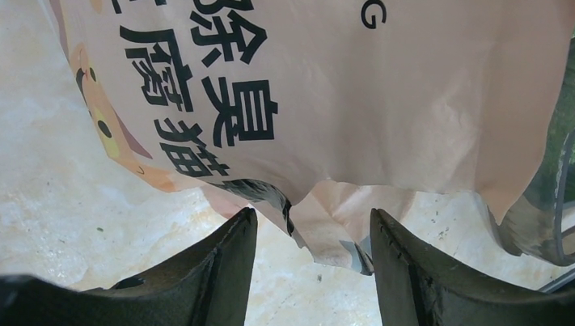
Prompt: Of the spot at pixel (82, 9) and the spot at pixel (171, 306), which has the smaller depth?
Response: spot at pixel (171, 306)

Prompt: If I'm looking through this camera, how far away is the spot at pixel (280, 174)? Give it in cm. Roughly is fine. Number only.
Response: 12

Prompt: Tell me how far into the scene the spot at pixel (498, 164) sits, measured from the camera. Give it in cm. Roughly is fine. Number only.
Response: 9

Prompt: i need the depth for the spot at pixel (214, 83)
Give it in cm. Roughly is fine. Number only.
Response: 11

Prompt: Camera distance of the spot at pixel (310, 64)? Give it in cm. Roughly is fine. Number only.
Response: 10

